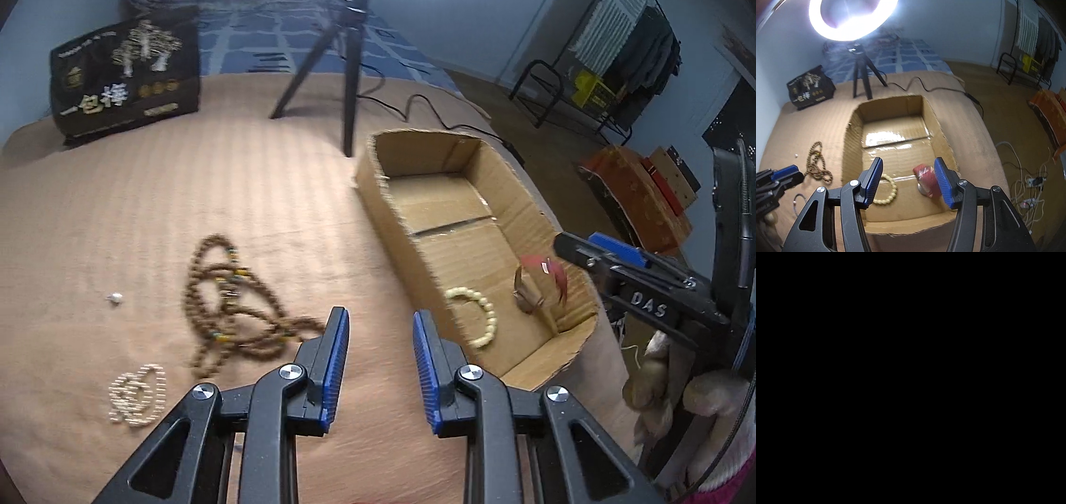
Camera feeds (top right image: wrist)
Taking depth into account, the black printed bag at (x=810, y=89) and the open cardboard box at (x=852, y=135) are 35.9 cm apart.
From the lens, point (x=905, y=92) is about 38.9 cm away.
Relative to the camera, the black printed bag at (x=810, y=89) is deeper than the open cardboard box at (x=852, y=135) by 11.6 cm.
